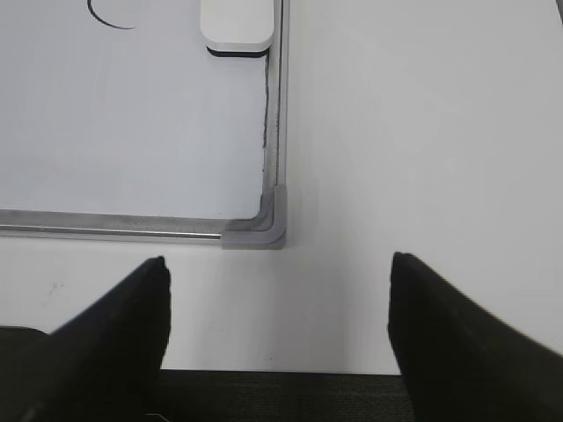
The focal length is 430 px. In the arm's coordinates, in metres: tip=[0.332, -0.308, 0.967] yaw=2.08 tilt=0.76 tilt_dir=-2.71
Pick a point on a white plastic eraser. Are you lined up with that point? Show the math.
White plastic eraser: pixel (237, 26)
Spot straight below the gripper: (254, 319)
Offset right in the image ≈ -0.015 m
Offset up in the image ≈ 0.238 m
Image right, in the arm's axes = (cos(yaw), sin(yaw)) = (cos(2.08), sin(2.08)) = (-0.487, 0.873)
Image up, in the arm's axes = (-sin(yaw), cos(yaw)) = (-0.873, -0.487)
Move = offset right × image right + offset up × image up = -0.015 × (-0.487, 0.873) + 0.238 × (-0.873, -0.487) = (-0.200, -0.129) m
Goal = tip + move = (0.332, -0.308) + (-0.200, -0.129) = (0.132, -0.437) m
Distance to move = √((-0.200)² + (-0.129)²) = 0.238 m
Lined up (within 0.02 m)? 0.238 ≥ 0.02, so no
